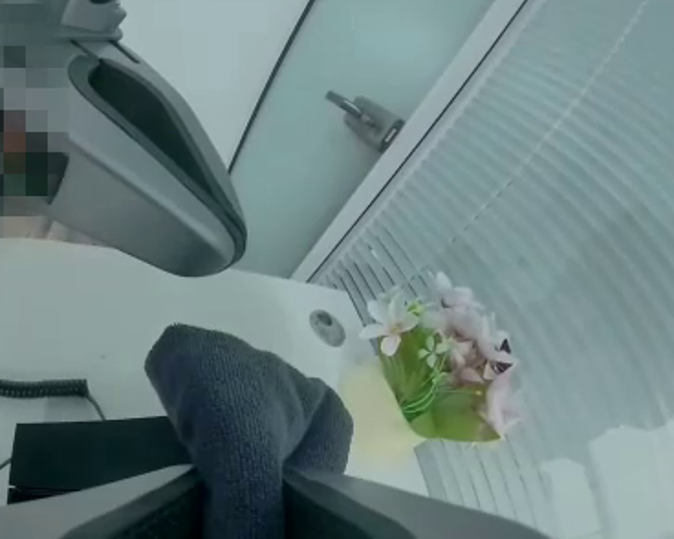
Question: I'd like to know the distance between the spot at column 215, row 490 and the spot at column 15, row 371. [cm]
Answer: 22.7

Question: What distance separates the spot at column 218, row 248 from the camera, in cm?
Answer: 8.4

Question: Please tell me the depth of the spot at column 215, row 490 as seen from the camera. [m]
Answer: 0.064

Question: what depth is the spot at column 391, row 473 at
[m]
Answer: 0.310

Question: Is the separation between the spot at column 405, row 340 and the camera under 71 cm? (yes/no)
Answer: yes

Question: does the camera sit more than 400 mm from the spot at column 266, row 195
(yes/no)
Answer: yes

